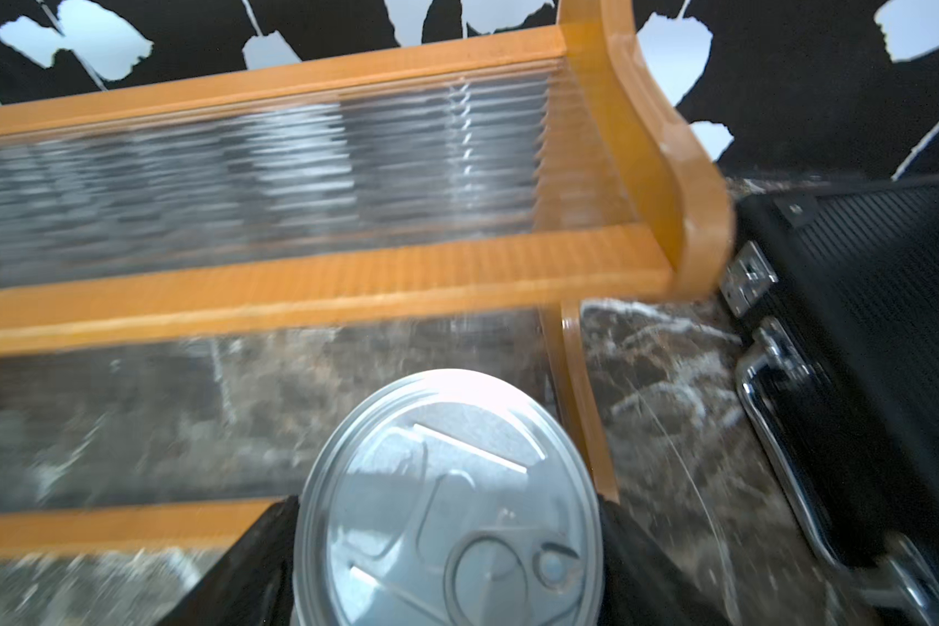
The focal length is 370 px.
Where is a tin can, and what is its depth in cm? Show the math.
Position in the image: (449, 525)
Endpoints: (302, 497), (596, 497)
Span in the image = 596 - 302 = 294 px
Physical span ≈ 7.2 cm
Depth = focal length * physical span / span in the image = 370 * 7.2 / 294 = 9.1 cm
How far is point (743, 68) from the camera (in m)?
0.30
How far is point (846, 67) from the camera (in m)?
0.29
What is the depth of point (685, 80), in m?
0.32
